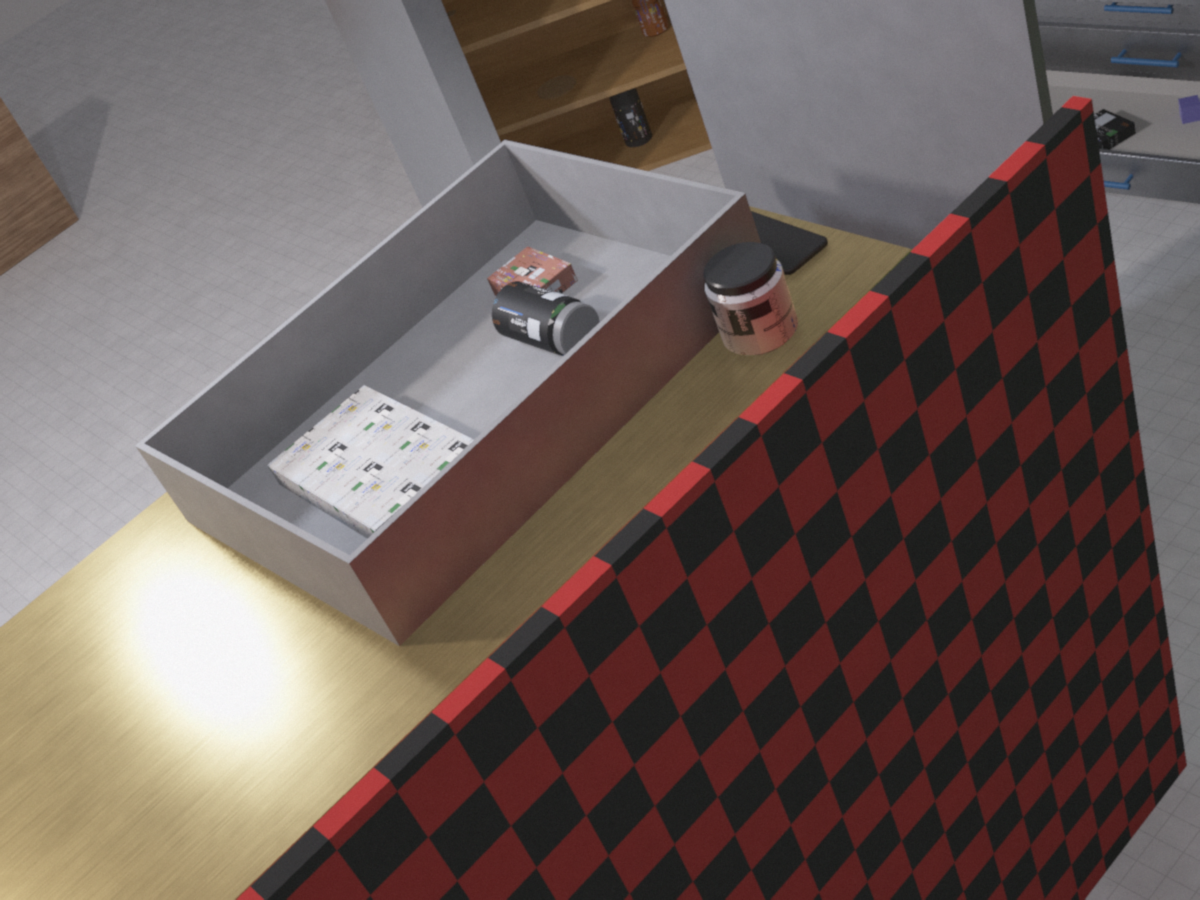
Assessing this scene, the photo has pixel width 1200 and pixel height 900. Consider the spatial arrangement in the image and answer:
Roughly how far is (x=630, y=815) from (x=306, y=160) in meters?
3.223

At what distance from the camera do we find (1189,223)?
2.872 m

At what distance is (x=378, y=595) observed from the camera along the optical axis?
4.944ft

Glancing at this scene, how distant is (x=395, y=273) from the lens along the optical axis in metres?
1.913

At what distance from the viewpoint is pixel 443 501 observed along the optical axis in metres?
1.532

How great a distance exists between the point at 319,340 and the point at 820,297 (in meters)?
0.586

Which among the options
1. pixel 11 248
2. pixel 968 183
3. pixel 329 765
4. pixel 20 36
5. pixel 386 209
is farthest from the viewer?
pixel 20 36

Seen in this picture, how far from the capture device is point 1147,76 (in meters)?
2.878

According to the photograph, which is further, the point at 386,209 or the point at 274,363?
the point at 386,209

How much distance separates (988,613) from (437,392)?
668 mm

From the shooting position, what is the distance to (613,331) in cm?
163.2

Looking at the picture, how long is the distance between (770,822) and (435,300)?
2.702 ft

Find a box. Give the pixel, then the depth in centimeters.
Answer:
(534,272), 190.6 centimeters

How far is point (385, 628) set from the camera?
1.536 m

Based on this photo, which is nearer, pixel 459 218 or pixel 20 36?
pixel 459 218

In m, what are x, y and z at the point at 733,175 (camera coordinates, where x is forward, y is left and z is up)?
(2.336, -0.197, 0.404)

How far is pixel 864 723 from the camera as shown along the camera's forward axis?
1503 mm

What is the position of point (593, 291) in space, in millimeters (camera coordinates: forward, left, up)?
(1885, 8, 188)
